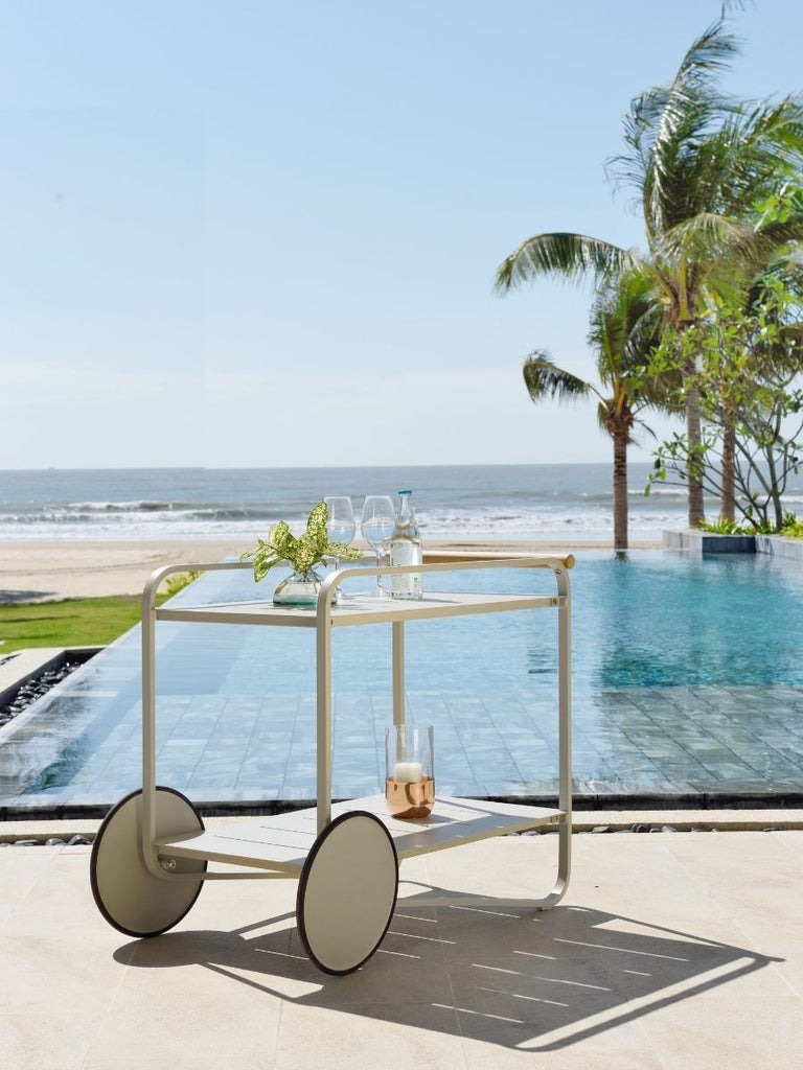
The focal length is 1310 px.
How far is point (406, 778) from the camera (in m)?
2.96
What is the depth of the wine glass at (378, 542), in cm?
289.8
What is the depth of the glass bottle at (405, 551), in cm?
290.8
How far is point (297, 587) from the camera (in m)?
2.68
